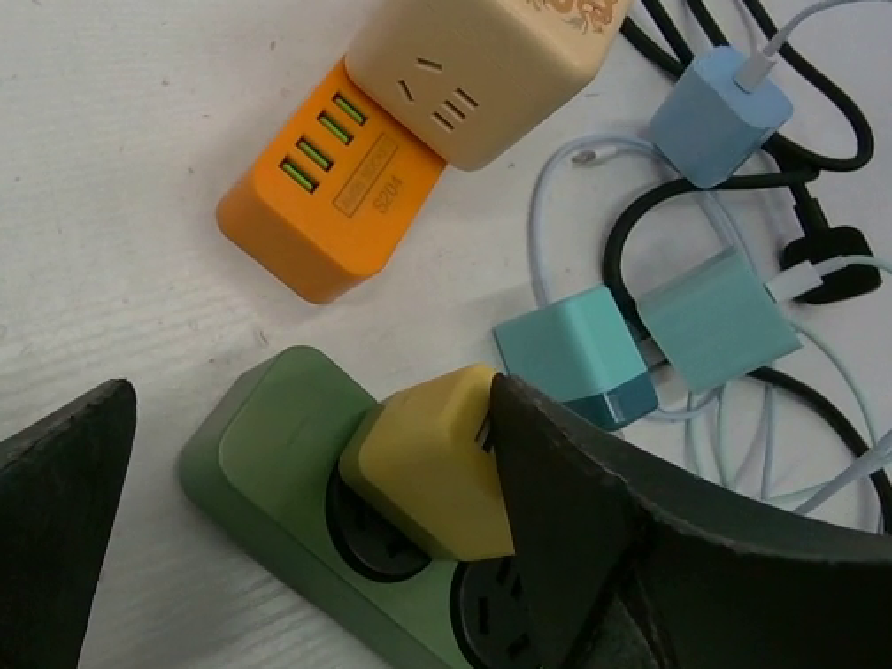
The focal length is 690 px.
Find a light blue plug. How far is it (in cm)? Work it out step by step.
Pixel: (712, 126)
Edges: (679, 80), (752, 153)
Size in pixels = √((752 - 679)² + (153 - 80)²) = 103 px
True size ≈ 4.2 cm
Distance from the camera = focal length × true size / size in pixels = 690 × 4.2 / 103 = 28.1 cm
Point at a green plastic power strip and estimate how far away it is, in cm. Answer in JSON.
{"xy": [255, 468], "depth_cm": 16.9}
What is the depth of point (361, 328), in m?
0.230
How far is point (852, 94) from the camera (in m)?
0.448
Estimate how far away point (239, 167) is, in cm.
22.6
